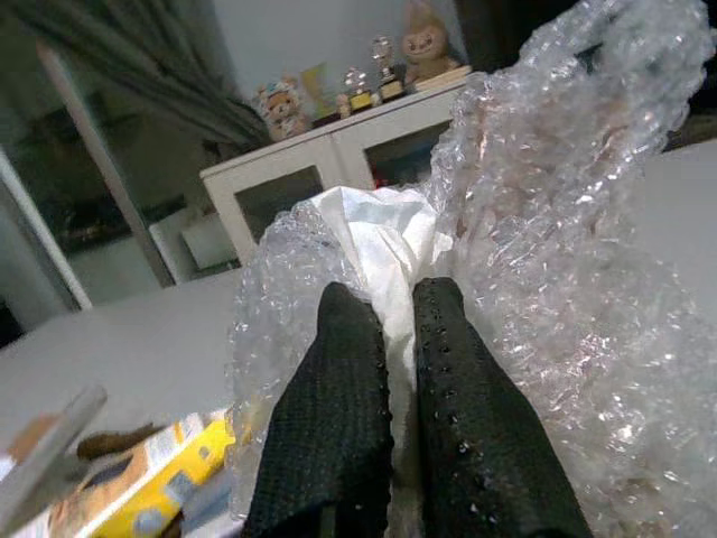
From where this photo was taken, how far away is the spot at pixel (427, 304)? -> 8.3 centimetres
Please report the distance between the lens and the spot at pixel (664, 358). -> 10.2 centimetres
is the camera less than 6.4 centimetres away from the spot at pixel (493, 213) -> no
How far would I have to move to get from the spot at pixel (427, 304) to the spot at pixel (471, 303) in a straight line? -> 3.4 centimetres
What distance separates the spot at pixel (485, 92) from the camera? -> 11.8 centimetres
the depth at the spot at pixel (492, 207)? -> 11.9 centimetres
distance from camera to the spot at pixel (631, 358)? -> 10.3 centimetres
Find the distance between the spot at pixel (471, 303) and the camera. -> 11.3 centimetres
